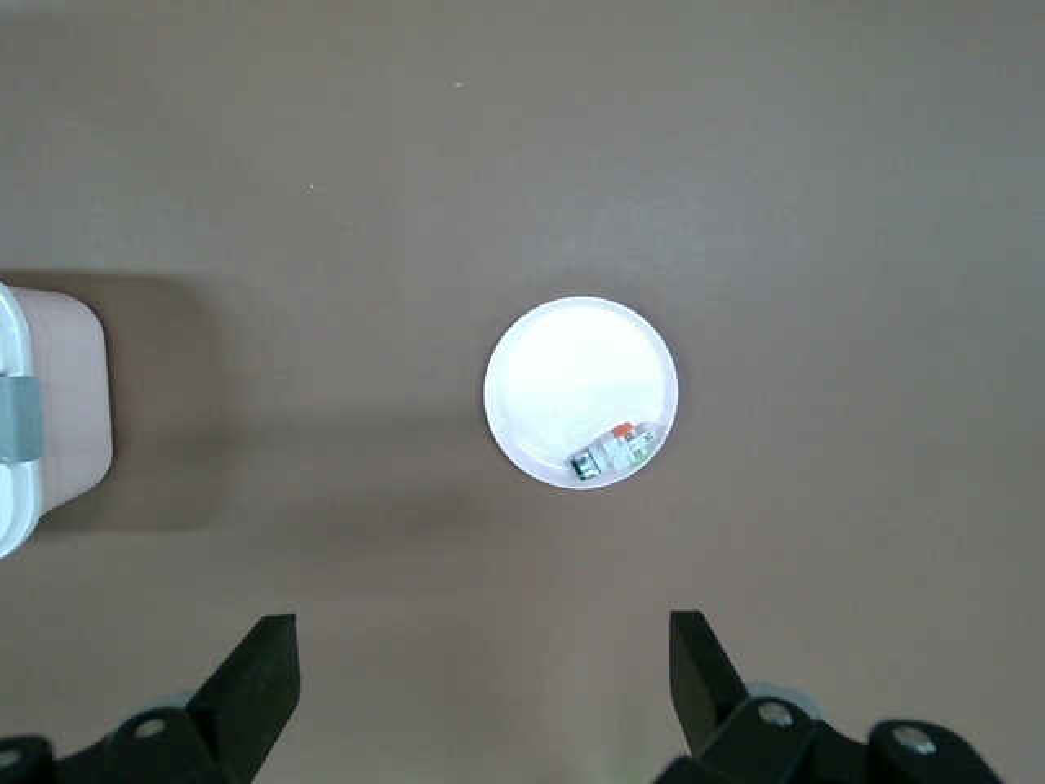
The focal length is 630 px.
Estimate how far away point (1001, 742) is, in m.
0.658
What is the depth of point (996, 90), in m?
0.577
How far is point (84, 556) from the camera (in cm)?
64.1
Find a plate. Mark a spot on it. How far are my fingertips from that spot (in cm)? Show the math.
Where the fingertips would meet: pixel (484, 624), depth ≈ 16.4 cm
Plate: pixel (582, 366), depth ≈ 61.2 cm
Forward = object depth − fingertip depth = 61.2 − 16.4 = 44.8 cm
Right of the fingertips ≈ 6.5 cm
Down from the fingertips ≈ -8.7 cm
Straight-line distance = √(forward² + right² + down²) = √(44.8² + 6.5² + (-8.7)²) = 46.1 cm
